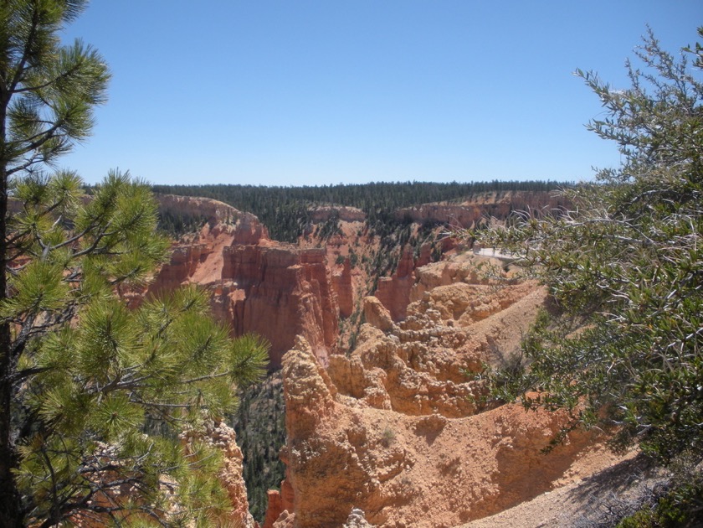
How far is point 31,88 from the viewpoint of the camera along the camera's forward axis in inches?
146

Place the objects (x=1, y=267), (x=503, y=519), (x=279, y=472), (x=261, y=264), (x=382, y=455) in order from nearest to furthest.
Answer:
(x=1, y=267) < (x=503, y=519) < (x=382, y=455) < (x=279, y=472) < (x=261, y=264)

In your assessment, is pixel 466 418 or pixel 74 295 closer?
pixel 74 295

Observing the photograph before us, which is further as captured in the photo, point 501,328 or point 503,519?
point 501,328

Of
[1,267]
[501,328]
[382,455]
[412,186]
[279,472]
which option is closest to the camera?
[1,267]

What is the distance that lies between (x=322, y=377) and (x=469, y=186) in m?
64.8

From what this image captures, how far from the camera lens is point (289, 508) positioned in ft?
33.9

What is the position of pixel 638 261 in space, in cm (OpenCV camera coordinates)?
(204, -2, 358)

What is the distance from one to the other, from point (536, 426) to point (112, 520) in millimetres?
5616

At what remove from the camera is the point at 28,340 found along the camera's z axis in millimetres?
3871

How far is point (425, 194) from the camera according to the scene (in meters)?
65.1

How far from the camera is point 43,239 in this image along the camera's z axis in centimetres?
426

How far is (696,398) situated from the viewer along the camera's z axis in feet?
8.98

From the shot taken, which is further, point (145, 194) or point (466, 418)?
point (466, 418)

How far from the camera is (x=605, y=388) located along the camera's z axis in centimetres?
435

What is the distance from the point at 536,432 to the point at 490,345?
3.48 metres

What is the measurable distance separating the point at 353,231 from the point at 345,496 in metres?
50.2

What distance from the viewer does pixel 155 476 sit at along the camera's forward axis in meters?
4.25

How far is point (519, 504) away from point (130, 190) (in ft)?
19.7

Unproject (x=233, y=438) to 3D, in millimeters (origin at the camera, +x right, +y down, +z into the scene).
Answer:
(-2094, 3085, 8891)

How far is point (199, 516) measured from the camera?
4.40 m

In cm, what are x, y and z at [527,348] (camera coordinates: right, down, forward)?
(174, 83, 496)

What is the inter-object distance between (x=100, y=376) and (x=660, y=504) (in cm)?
441
